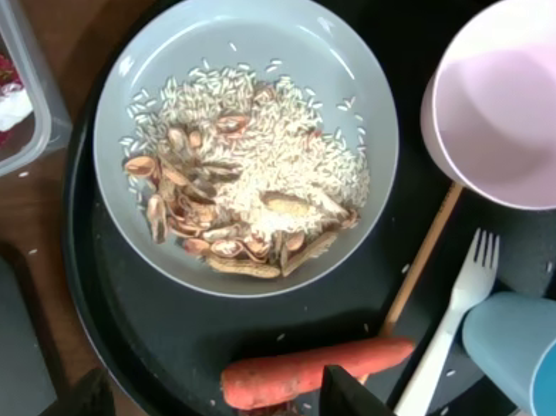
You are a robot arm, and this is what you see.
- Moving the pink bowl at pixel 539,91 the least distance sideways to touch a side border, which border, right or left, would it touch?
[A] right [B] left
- [A]
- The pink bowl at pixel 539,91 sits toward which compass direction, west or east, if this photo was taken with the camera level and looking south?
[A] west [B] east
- [A]
